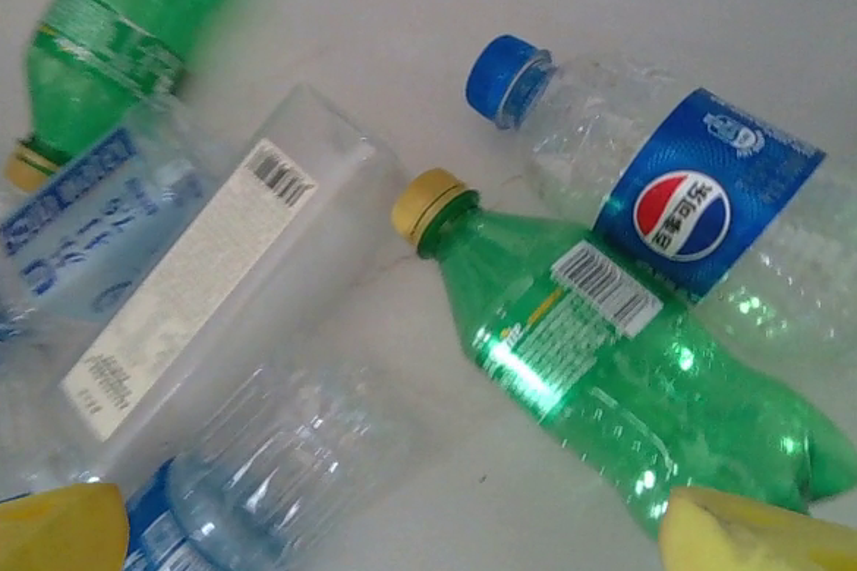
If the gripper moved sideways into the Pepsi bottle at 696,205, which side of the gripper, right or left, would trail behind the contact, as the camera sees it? left
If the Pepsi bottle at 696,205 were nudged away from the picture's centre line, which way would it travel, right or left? right
